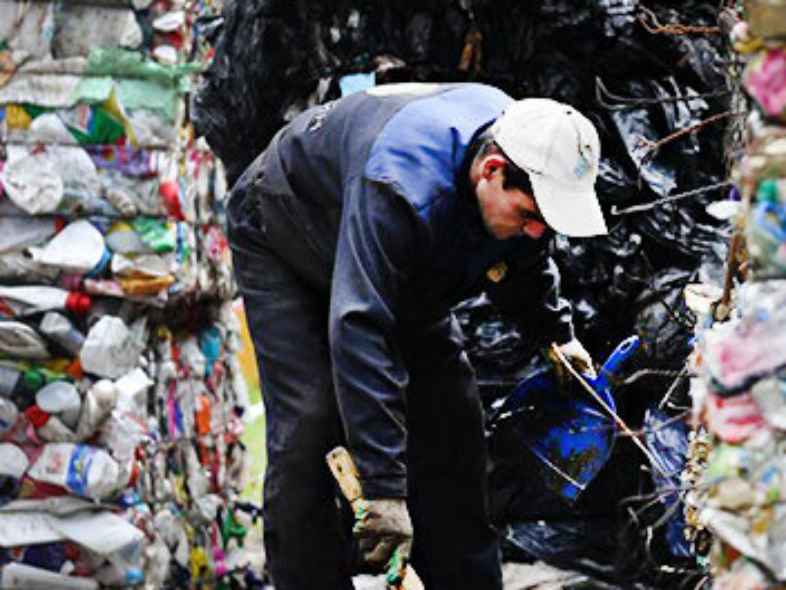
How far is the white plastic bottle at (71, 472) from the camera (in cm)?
1319.5
